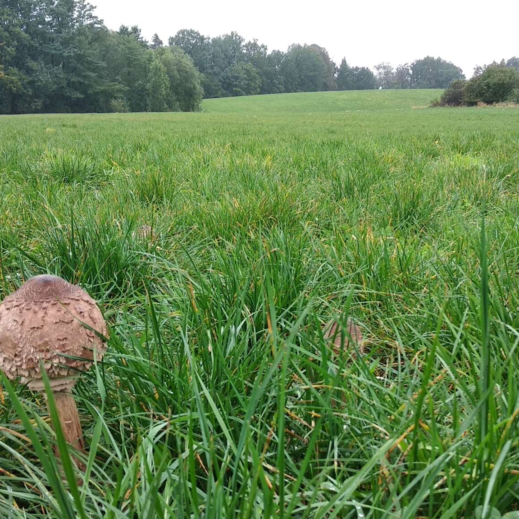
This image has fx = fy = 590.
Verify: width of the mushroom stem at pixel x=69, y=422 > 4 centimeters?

No.

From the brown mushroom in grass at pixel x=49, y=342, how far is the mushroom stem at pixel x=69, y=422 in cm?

About 6.2 centimeters apart.

